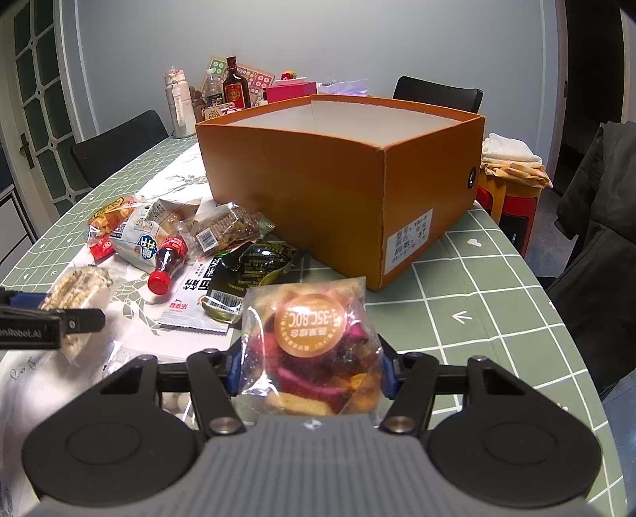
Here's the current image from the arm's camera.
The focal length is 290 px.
- Along the viewing direction, how far away is the orange box at (338, 179)?
A) 20.3 centimeters B) 9.6 centimeters
- A
- distance from camera to the mixed fruit chip bag at (314, 346)?
A) 7.0 centimeters B) 11.5 centimeters
- B
- Note to self: check how much farther the spot at pixel (381, 153) is from the camera than the spot at pixel (268, 404).
A) 1.5 centimeters B) 2.9 centimeters C) 5.6 centimeters
- C
- How much distance separates the camera from the spot at pixel (379, 72)?
A) 92.5 centimeters B) 40.9 centimeters C) 61.5 centimeters D) 139.0 centimeters
- A
- From where this photo was taken, how far away is the spot at pixel (210, 356)?
A) 76.3 centimeters B) 9.8 centimeters C) 19.5 centimeters D) 38.5 centimeters
- B
- From the camera's point of view, which is nearer: the spot at pixel (543, 206) or the spot at pixel (331, 207)?
A) the spot at pixel (331, 207) B) the spot at pixel (543, 206)
- A
